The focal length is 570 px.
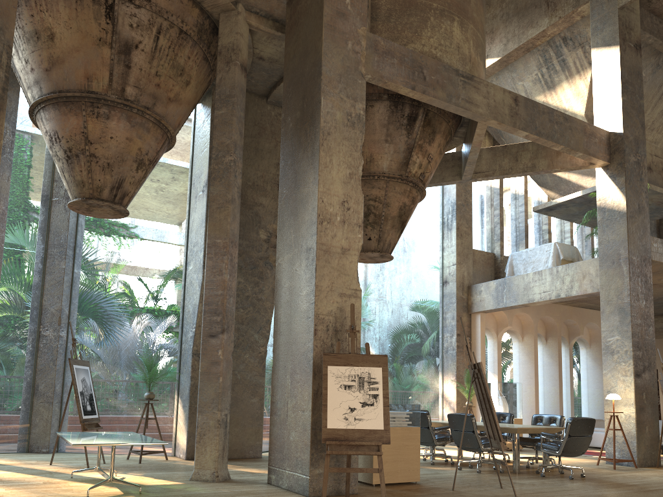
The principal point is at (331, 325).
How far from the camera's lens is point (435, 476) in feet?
26.5

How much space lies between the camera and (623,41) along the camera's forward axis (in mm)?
11089

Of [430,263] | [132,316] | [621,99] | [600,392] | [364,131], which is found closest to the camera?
[364,131]

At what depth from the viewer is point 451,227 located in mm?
14789

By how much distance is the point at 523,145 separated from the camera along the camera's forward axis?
38.0 feet

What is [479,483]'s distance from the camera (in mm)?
7543

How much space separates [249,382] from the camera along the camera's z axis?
9957 mm

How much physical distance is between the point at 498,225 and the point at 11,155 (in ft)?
37.7

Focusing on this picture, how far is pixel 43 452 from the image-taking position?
972cm

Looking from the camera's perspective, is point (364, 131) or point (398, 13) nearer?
point (364, 131)

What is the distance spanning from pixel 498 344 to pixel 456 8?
8426 millimetres

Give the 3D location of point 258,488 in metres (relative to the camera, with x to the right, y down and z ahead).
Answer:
(-0.84, 1.89, 6.58)

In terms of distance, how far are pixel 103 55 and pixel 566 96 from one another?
10.7m

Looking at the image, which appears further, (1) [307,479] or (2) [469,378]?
(2) [469,378]

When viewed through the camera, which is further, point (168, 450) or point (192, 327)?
point (168, 450)

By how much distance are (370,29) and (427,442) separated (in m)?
6.73

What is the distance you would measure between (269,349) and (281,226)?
133 feet

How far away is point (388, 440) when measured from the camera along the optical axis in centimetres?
574

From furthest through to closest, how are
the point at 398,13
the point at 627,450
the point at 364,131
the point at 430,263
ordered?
1. the point at 430,263
2. the point at 627,450
3. the point at 398,13
4. the point at 364,131

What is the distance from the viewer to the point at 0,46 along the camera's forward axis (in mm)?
6321

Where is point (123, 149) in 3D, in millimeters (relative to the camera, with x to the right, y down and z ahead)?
(-2841, -2405, 7789)

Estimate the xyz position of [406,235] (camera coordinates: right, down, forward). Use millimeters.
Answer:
(7720, -9313, 58736)

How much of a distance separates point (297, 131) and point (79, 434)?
4.58 meters
